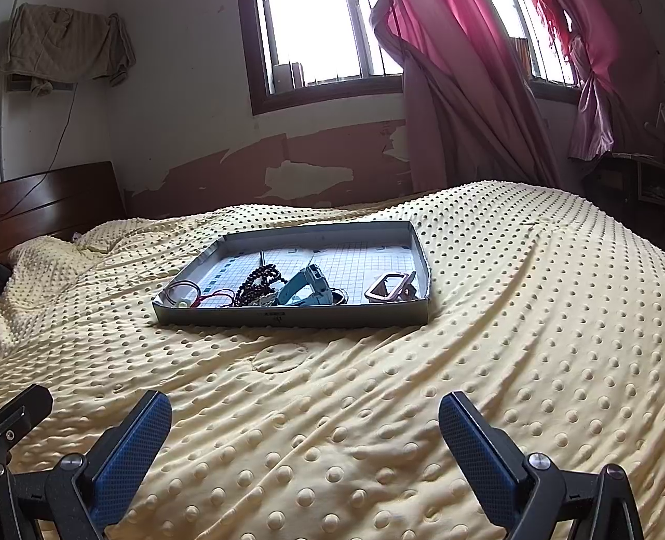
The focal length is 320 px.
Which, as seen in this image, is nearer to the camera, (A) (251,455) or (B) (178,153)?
(A) (251,455)

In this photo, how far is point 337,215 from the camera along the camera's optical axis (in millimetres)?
915

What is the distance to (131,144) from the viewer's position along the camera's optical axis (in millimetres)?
1361

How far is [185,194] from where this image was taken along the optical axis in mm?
1412

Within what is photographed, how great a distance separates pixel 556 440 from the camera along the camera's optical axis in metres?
0.147

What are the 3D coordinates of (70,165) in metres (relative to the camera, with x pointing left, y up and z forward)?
(1.234, 0.554, 1.097)

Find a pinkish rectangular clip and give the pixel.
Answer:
[391,287]

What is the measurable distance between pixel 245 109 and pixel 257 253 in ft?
3.298

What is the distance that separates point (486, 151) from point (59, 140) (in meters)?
1.869

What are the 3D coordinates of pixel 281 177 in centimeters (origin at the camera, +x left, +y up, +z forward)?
(21.3, 39.8, 131.5)

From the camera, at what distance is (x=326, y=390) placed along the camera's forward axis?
0.226 meters

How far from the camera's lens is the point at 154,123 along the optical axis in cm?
131.2

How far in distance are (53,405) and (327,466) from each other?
0.274 m

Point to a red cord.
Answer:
(220, 293)

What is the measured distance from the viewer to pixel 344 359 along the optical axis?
0.272 m

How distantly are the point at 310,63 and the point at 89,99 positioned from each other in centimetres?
117.6

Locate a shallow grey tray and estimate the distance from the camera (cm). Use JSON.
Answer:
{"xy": [295, 315], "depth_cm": 33.3}

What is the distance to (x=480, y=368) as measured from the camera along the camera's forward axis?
22.2 cm

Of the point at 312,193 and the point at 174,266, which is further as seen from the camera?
the point at 312,193

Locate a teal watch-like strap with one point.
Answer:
[308,287]

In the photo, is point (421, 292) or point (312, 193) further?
point (312, 193)
